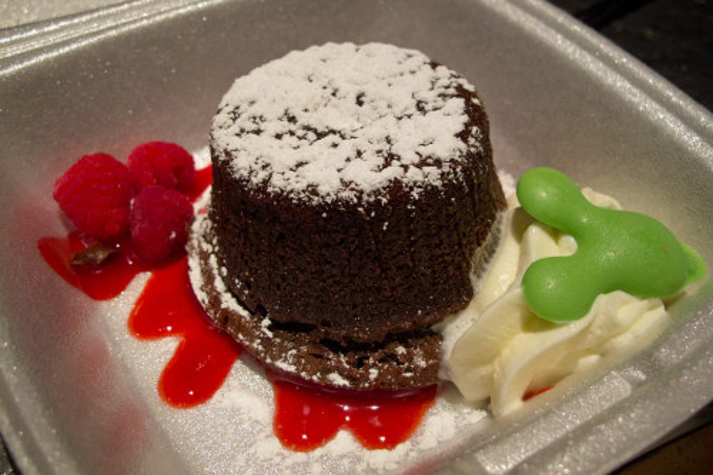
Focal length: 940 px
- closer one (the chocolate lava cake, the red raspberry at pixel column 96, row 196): chocolate lava cake
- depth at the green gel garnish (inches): 8.5
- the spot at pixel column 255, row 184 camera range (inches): 8.4
